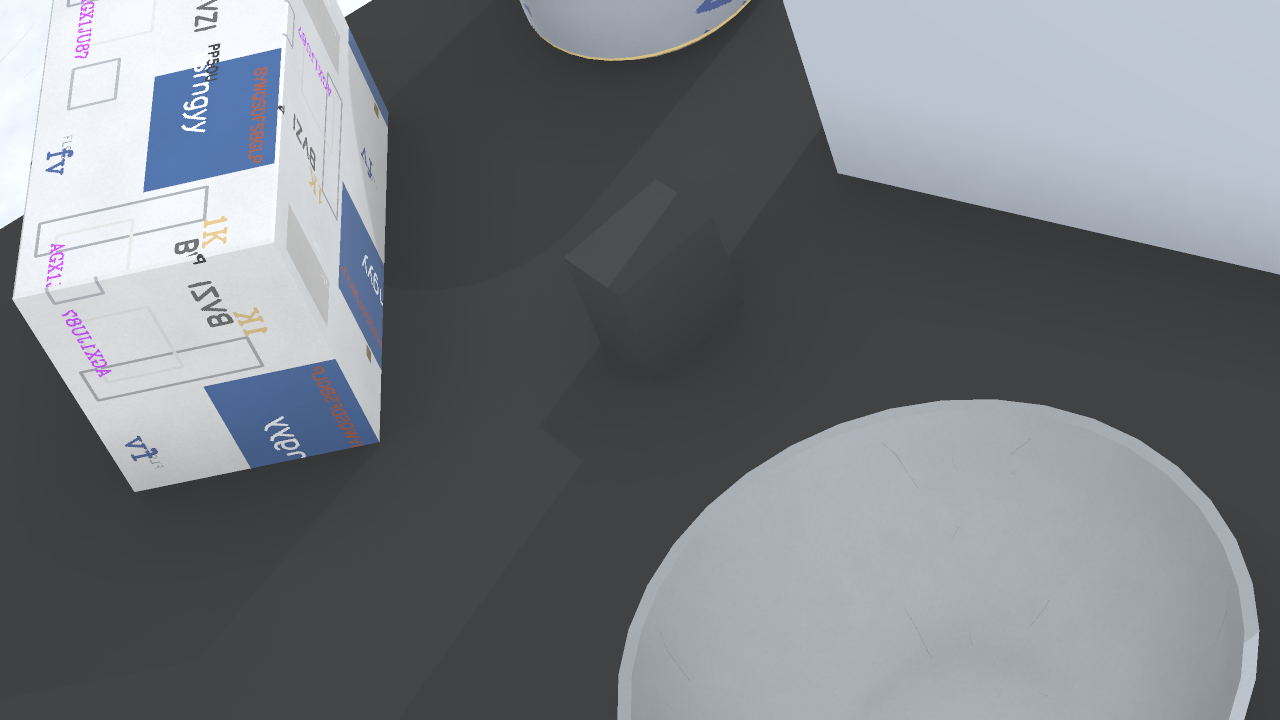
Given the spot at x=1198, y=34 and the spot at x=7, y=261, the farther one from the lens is the spot at x=7, y=261.
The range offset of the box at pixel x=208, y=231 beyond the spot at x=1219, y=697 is 9.7 centimetres.
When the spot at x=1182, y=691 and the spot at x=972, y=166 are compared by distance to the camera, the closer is the spot at x=1182, y=691.
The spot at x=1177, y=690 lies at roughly 66.2 centimetres from the camera.
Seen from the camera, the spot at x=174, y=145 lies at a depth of 76.3 centimetres.
